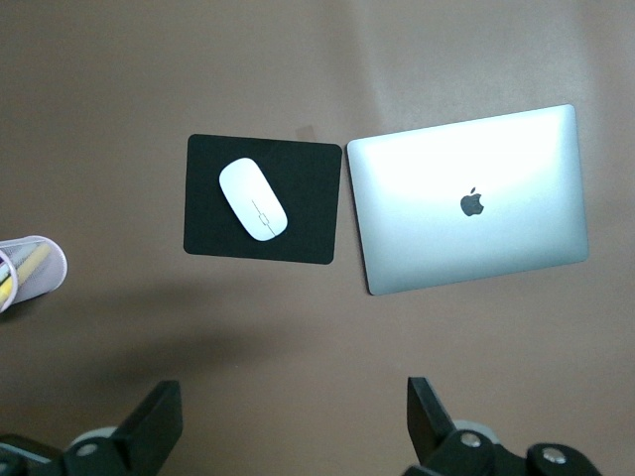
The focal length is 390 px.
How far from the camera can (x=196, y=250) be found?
52.9 centimetres

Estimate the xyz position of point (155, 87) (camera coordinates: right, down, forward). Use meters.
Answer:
(-0.219, -0.205, 0.506)

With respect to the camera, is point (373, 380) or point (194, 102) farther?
point (373, 380)

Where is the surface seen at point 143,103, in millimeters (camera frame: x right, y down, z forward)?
(-236, -185, 508)

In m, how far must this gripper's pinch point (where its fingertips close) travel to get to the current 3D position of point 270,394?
0.422

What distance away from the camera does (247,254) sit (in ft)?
1.735

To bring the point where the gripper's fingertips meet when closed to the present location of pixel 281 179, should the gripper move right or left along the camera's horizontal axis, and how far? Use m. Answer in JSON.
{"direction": "left", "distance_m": 0.043}

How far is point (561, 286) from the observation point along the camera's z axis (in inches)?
20.86

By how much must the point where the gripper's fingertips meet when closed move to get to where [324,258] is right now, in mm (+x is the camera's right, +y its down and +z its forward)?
(16, -40, 364)

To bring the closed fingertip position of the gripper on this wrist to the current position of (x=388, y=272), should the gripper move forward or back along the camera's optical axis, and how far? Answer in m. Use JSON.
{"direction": "forward", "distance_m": 0.358}

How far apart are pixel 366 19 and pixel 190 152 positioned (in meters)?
0.290

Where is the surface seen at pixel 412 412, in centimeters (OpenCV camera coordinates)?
(3.4, 6.3, 14.1)

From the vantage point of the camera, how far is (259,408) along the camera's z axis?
554 millimetres

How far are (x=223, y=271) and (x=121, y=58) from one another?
312mm

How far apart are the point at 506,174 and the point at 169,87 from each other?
0.461m

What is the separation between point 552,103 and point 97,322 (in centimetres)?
69.1

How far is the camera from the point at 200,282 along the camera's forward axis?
534 millimetres

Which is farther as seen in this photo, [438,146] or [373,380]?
[373,380]

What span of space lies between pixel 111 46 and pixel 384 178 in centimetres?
40.0

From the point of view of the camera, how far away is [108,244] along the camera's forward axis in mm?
529

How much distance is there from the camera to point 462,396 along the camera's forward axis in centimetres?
54.9

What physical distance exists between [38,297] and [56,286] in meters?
0.036

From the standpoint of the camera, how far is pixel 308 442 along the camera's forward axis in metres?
0.559

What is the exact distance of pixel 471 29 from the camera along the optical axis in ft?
1.623
